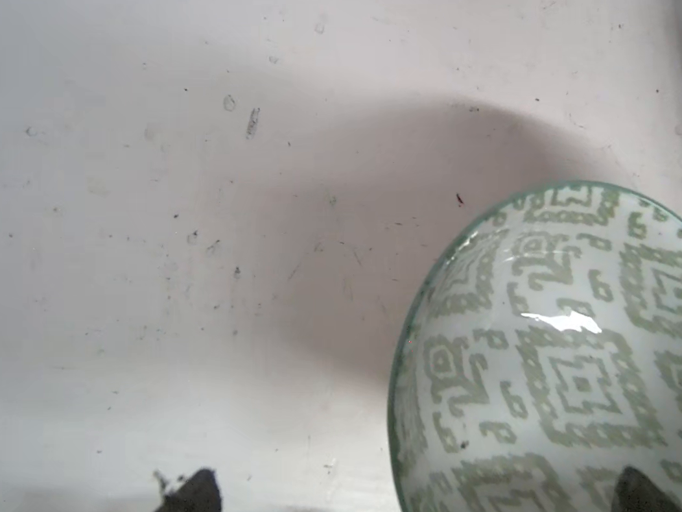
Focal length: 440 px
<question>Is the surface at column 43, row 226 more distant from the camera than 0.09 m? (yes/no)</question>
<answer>Yes</answer>
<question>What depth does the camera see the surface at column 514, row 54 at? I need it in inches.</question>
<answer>7.0 in</answer>
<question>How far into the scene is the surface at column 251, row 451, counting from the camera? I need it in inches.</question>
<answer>6.4 in</answer>
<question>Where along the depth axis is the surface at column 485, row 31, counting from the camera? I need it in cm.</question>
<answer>17.7 cm</answer>
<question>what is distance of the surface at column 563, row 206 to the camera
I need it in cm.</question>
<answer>12.3 cm</answer>
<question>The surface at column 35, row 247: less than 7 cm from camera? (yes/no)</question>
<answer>No</answer>
